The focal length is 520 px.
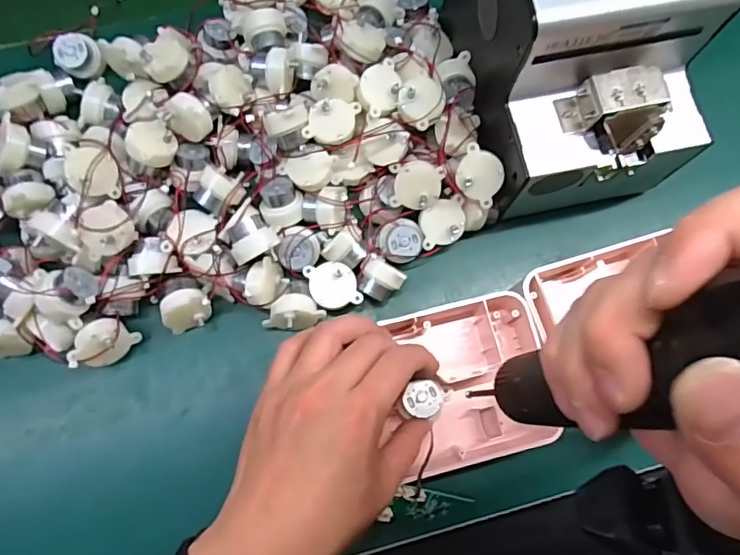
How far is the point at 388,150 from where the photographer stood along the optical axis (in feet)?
1.199

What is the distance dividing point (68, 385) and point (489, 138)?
0.339 meters

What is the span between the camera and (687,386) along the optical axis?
11.1cm

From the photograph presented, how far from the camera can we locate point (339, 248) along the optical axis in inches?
14.17

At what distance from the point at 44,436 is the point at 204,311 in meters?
0.133

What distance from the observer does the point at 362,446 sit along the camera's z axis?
260 millimetres

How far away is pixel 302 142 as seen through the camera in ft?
1.195

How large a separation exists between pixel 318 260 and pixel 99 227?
0.464ft

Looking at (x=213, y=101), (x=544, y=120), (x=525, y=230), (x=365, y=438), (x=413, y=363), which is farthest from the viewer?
(x=525, y=230)

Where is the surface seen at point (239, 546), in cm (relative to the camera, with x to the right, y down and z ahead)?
(-6.1, 12.7, 24.7)

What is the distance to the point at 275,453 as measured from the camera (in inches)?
10.43

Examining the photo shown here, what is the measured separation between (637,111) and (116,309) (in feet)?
1.180

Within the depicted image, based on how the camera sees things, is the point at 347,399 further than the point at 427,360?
No

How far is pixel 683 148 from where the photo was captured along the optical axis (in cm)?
34.1

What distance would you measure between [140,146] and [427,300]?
22.1 cm

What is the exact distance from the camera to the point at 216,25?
0.399m

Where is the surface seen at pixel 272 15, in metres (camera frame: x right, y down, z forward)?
(-0.070, -0.189, 0.377)

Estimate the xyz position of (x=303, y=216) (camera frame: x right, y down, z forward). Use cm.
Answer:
(-4.8, -4.4, 37.9)

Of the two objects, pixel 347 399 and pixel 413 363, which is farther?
pixel 413 363

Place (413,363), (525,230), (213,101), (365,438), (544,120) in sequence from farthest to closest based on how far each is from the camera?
(525,230) → (213,101) → (544,120) → (413,363) → (365,438)

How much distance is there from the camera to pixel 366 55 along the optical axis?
376 millimetres

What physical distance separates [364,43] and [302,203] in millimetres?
124

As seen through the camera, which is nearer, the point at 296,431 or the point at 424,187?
the point at 296,431
